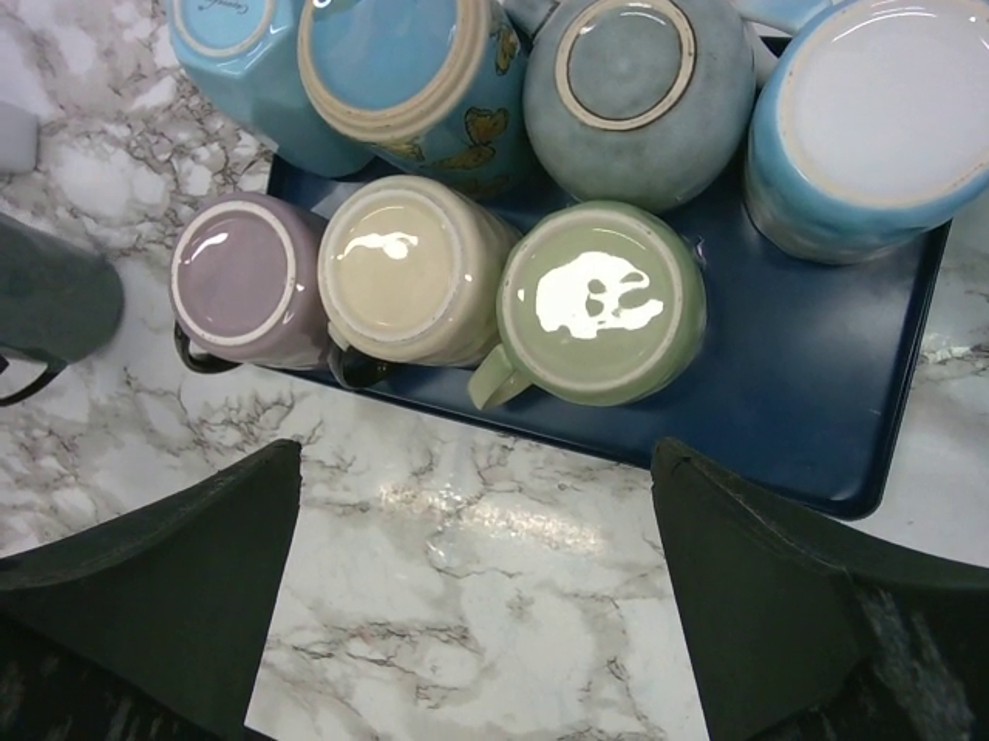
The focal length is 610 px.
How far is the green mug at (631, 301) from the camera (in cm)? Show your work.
Actual size: about 8.3 cm
Edges: (496, 307), (705, 299)
Size in the image = sqrt((705 - 496)^2 + (307 - 299)^2) = 209 px
Distance from the camera = focal length * actual size / size in the image = 610 * 8.3 / 209 = 24.2 cm
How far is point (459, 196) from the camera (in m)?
0.266
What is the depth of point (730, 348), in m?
0.304
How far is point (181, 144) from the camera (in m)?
0.414
